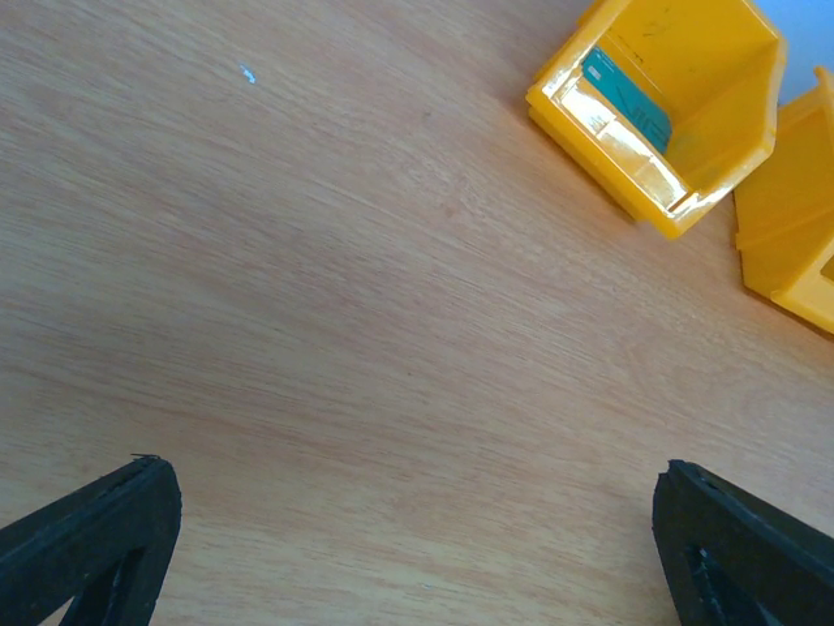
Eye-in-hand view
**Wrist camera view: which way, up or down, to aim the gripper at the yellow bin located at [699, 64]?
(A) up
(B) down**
(A)

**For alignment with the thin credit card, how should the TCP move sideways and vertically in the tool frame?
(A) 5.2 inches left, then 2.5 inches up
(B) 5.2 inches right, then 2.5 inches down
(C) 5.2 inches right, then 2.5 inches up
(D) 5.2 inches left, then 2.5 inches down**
(C)

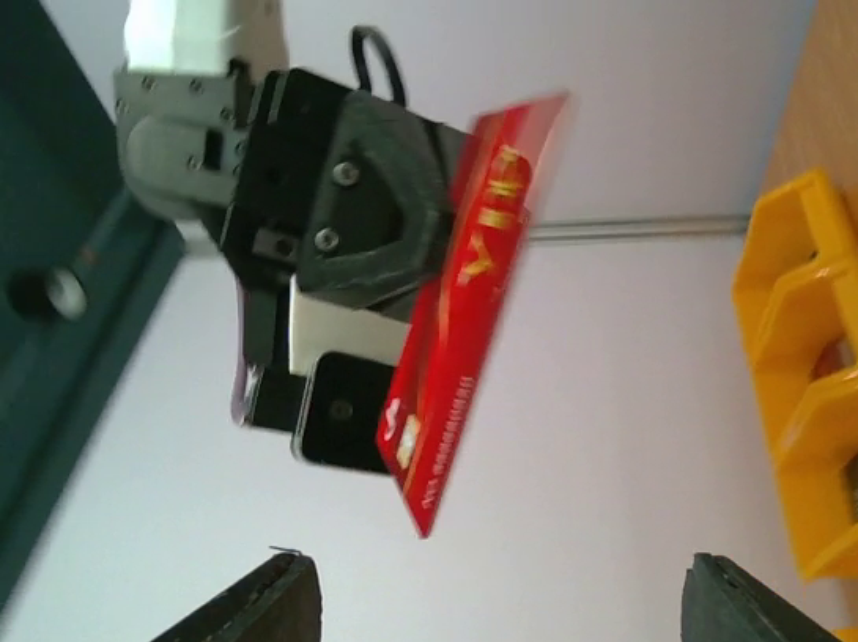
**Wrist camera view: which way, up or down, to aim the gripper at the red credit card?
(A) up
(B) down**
(A)

